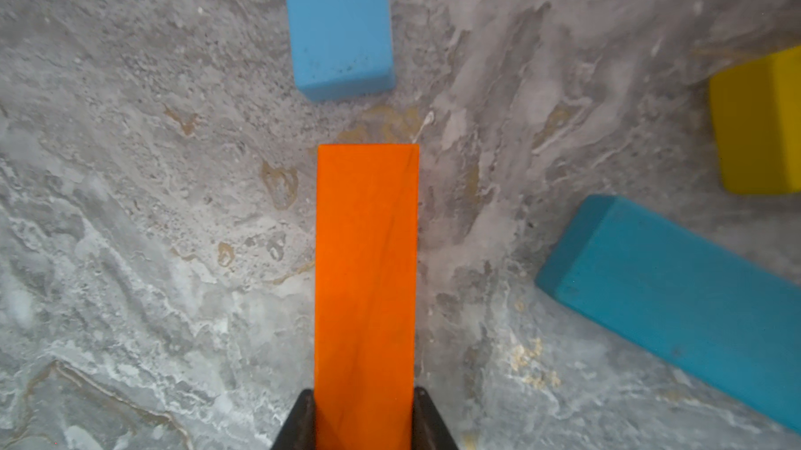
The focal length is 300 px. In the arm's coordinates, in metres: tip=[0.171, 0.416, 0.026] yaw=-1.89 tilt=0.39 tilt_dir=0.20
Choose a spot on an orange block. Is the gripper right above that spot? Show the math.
Orange block: pixel (380, 369)
Where the gripper would land: (366, 406)
Gap right in the image: about 0.006 m
Gap up in the image: about 0.018 m
Image right, in the arm's axes = (cos(yaw), sin(yaw)) = (cos(-1.89), sin(-1.89)) = (-0.314, -0.949)
Image up, in the arm's axes = (-sin(yaw), cos(yaw)) = (0.949, -0.314)
Move = gap right * image right + gap up * image up = 0.006 * (-0.314, -0.949) + 0.018 * (0.949, -0.314) = (0.015, -0.011) m
Goal = tip + move = (0.171, 0.416) + (0.015, -0.011) = (0.186, 0.405) m
Length of the move = sqrt(0.015^2 + (-0.011)^2) = 0.019 m
Lined up (within 0.02 m)? 0.019 < 0.02, so yes
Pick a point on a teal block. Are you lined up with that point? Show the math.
Teal block: pixel (667, 289)
Where the gripper would land: (366, 406)
Gap right in the image: about 0.078 m
Gap up in the image: about 0.041 m
Image right, in the arm's axes = (cos(yaw), sin(yaw)) = (cos(-1.89), sin(-1.89)) = (-0.314, -0.949)
Image up, in the arm's axes = (-sin(yaw), cos(yaw)) = (0.949, -0.314)
Move = gap right * image right + gap up * image up = 0.078 * (-0.314, -0.949) + 0.041 * (0.949, -0.314) = (0.014, -0.087) m
Goal = tip + move = (0.171, 0.416) + (0.014, -0.087) = (0.185, 0.329) m
Length of the move = sqrt(0.014^2 + (-0.087)^2) = 0.088 m
Lined up (within 0.02 m)? 0.088 >= 0.02, so no
